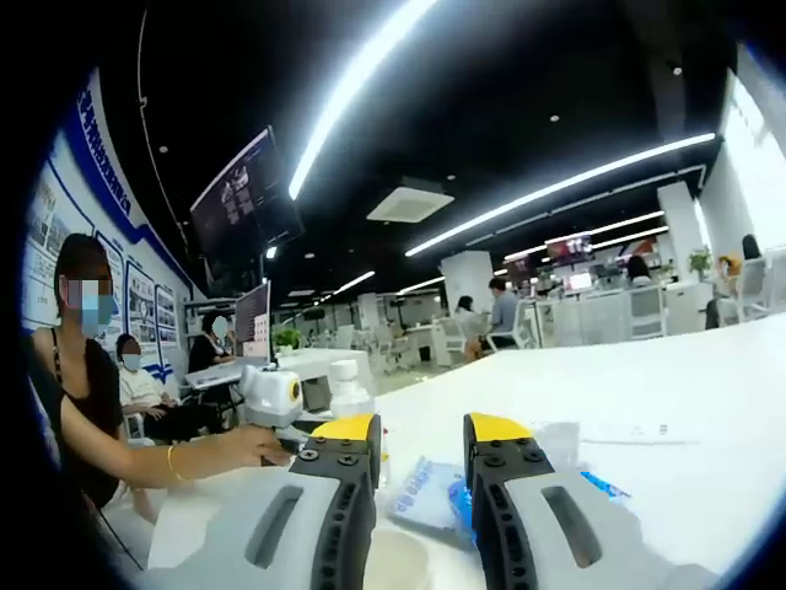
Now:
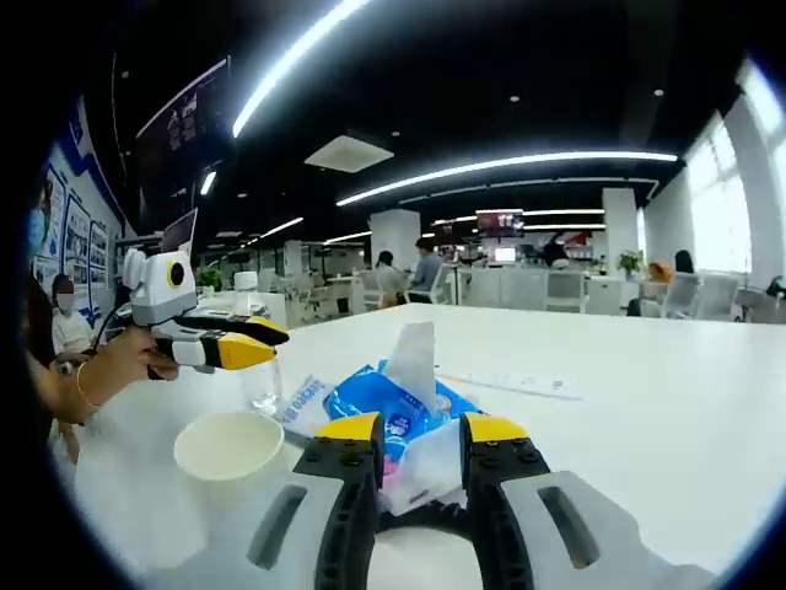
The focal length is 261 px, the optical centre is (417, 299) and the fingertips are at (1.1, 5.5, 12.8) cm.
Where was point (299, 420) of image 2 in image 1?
[416, 507]
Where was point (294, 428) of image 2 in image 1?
[412, 516]
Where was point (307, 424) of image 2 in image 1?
[426, 510]
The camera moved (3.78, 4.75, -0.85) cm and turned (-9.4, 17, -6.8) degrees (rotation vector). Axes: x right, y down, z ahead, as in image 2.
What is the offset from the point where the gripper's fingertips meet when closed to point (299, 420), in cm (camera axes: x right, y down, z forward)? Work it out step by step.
In image 1: (416, 507)
Lens distortion: too large to triangulate
Depth ≈ 23.4 cm
Right of the camera ≈ -12.5 cm
Down from the camera ≈ 12.9 cm
Offset = (right, down, depth) - fingertips = (-12.5, 12.9, 23.4) - (1.1, 5.5, 12.8) = (-13.6, 7.4, 10.6) cm
Between the fingers? no
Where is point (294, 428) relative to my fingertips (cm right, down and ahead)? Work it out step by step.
In image 1: (412, 516)
Lens distortion: too large to triangulate
Depth ≈ 22.2 cm
Right of the camera ≈ -12.6 cm
Down from the camera ≈ 13.2 cm
Offset = (right, down, depth) - fingertips = (-12.6, 13.2, 22.2) - (1.1, 5.5, 12.8) = (-13.7, 7.7, 9.4) cm
Between the fingers? no
